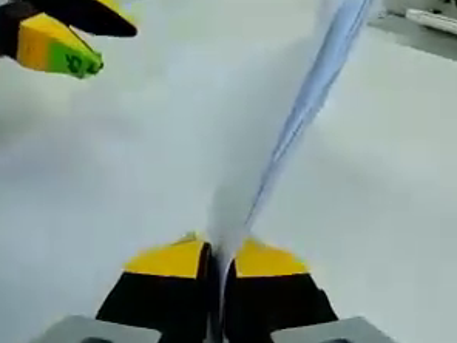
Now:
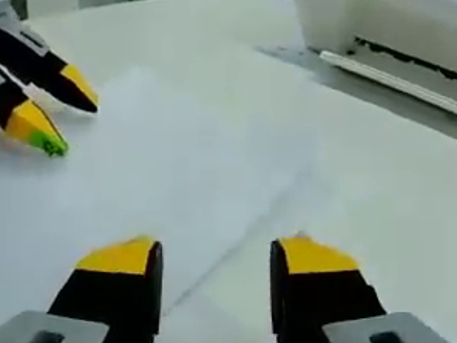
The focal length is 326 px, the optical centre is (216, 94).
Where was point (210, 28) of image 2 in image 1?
[275, 1]
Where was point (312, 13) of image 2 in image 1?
out of view
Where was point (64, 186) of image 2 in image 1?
[87, 198]
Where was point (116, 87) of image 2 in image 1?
[169, 69]
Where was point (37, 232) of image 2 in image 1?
[45, 263]
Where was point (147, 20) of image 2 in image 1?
[204, 2]
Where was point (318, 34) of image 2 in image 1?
out of view
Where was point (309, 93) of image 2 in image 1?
[400, 58]
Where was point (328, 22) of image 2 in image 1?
out of view
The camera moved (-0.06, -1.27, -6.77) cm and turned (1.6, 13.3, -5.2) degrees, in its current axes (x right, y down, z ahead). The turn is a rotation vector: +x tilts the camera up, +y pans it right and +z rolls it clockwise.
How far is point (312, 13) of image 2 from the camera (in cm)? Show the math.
Same point in image 1: out of view, so can't triangulate
Depth ≈ 48.1 cm
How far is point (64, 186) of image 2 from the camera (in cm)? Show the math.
Same point in image 1: (87, 198)
Lens distortion: too large to triangulate
Depth ≈ 20.1 cm
